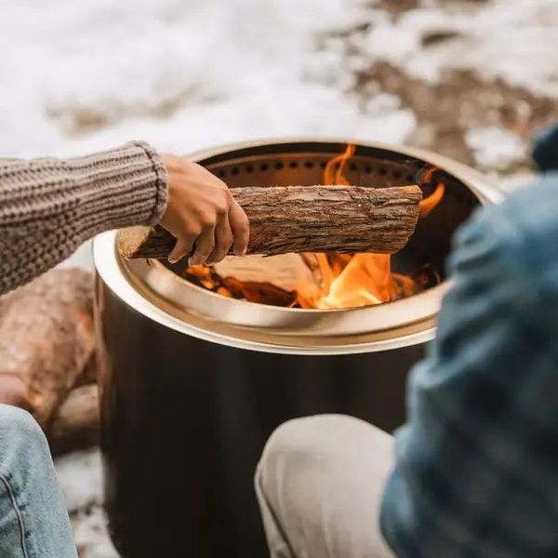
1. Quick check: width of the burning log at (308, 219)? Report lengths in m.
0.08 m
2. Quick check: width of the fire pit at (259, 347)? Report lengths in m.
0.57 m
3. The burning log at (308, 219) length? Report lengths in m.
0.35 m
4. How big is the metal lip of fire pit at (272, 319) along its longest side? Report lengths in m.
0.45 m
